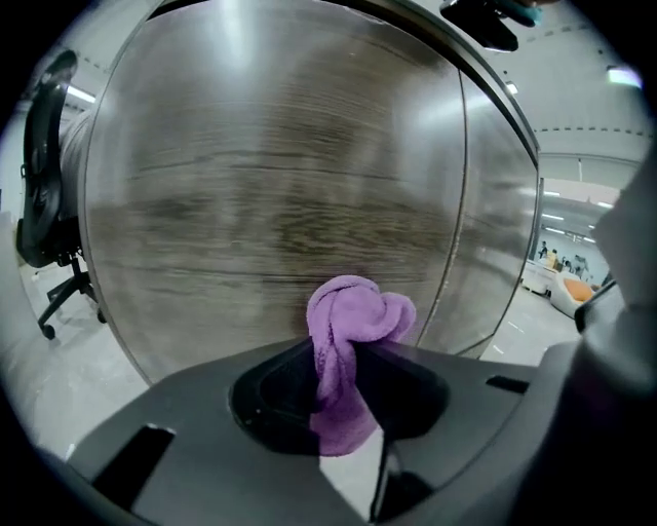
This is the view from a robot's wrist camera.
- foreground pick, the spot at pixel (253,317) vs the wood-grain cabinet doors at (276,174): The wood-grain cabinet doors at (276,174)
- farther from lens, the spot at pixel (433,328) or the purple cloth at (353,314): The spot at pixel (433,328)
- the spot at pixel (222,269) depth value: 92 millimetres
